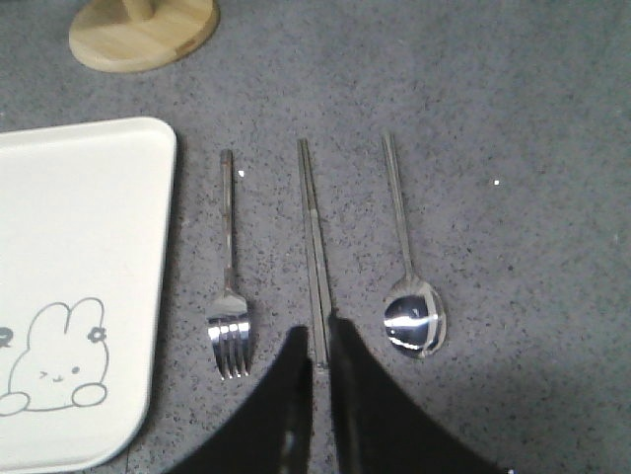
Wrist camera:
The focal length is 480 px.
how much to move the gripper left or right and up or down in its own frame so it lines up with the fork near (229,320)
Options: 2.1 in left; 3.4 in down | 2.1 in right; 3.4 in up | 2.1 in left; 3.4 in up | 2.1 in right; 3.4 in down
2.1 in left; 3.4 in down
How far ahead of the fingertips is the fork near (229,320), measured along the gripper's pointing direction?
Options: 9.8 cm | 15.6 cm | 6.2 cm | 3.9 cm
15.6 cm
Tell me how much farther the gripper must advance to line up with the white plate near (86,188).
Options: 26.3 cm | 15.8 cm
26.3 cm
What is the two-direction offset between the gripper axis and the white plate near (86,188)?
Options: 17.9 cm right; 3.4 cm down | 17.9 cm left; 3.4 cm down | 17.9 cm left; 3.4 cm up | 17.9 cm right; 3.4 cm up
17.9 cm left; 3.4 cm down
